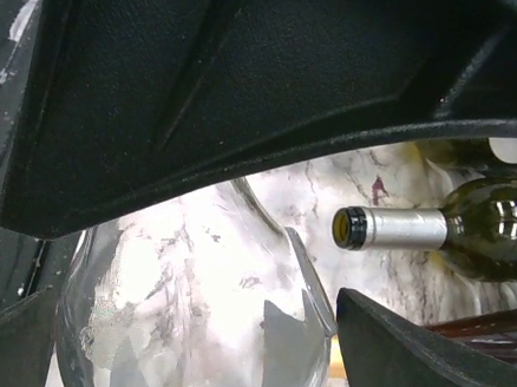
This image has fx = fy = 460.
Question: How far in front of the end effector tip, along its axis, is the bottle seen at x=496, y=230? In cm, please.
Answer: 11.7

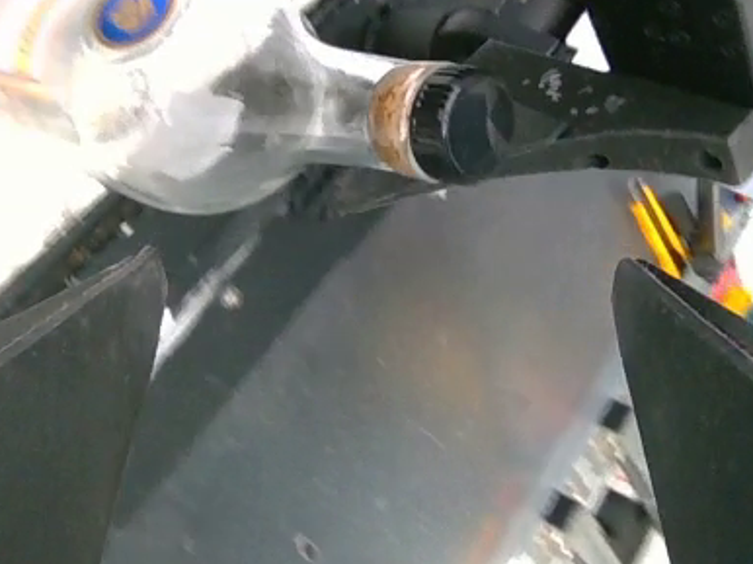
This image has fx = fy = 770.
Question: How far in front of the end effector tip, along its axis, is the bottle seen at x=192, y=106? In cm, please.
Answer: 7.7

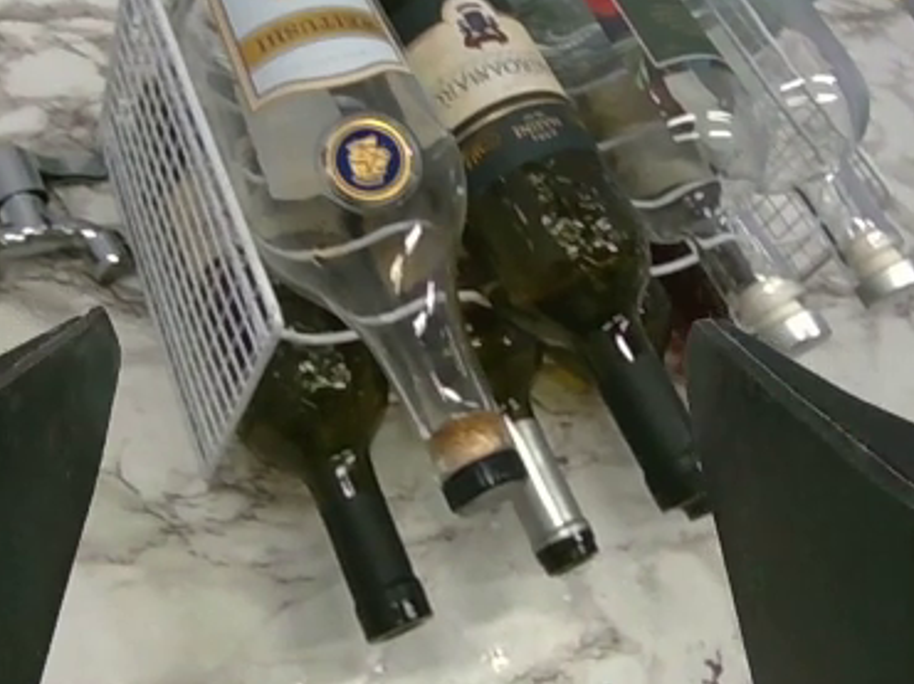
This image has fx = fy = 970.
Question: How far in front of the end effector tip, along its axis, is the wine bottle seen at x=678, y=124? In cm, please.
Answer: 23.6

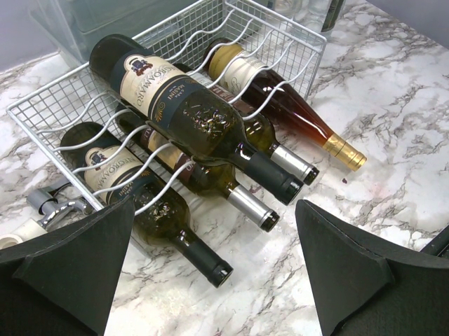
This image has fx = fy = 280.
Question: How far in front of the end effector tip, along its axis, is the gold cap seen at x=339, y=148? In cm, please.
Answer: 21.4

